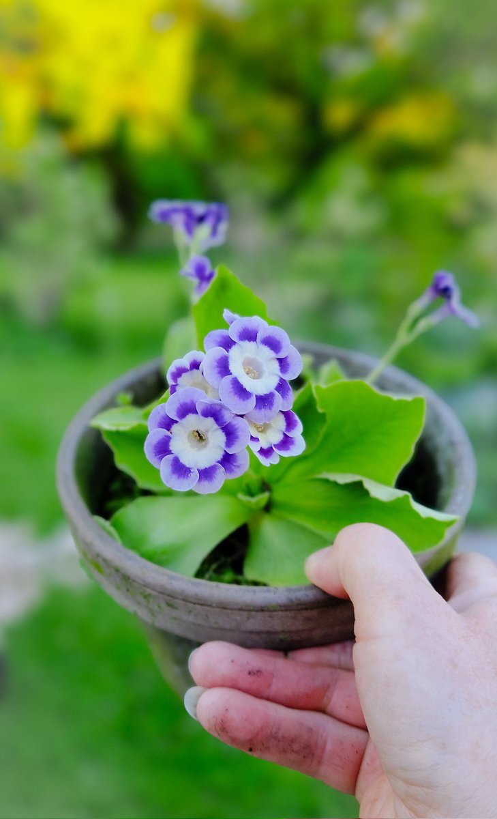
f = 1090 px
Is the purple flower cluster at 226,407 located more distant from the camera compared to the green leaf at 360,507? no
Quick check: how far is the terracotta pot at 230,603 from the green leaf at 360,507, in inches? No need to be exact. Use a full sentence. As the crow flies, the terracotta pot at 230,603 to the green leaf at 360,507 is 2 in.
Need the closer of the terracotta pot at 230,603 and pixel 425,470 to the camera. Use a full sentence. Between the terracotta pot at 230,603 and pixel 425,470, the one closer to the camera is the terracotta pot at 230,603.
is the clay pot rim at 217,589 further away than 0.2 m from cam yes
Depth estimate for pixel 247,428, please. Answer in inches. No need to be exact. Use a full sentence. The camera is separated from pixel 247,428 by 11 in.
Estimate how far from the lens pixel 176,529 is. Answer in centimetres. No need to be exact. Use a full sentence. Measured from the camera, pixel 176,529 is 35 cm away.
